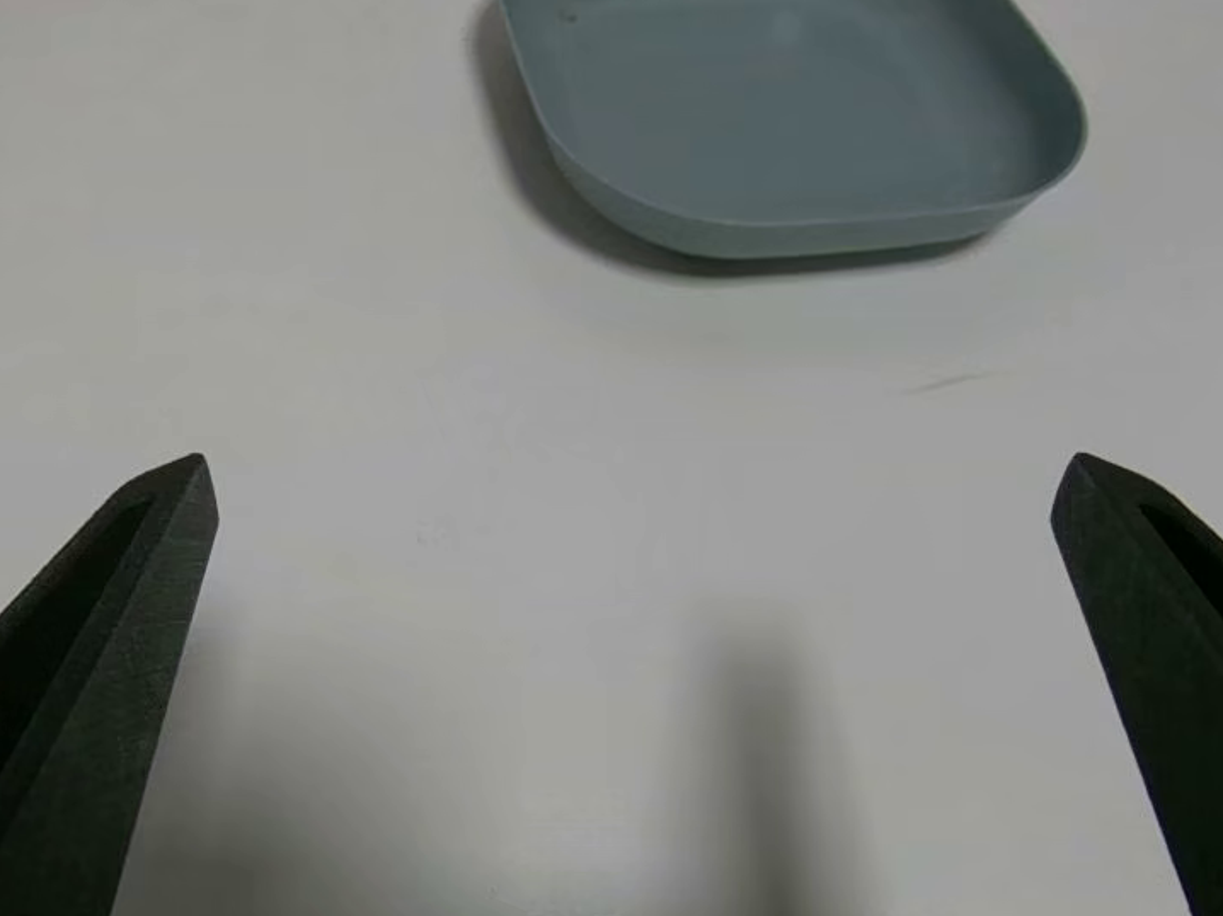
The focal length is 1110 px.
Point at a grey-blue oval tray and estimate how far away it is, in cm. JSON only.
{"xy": [803, 91], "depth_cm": 29.4}
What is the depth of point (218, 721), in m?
0.187
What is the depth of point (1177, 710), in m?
0.094
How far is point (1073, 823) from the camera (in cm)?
18.8
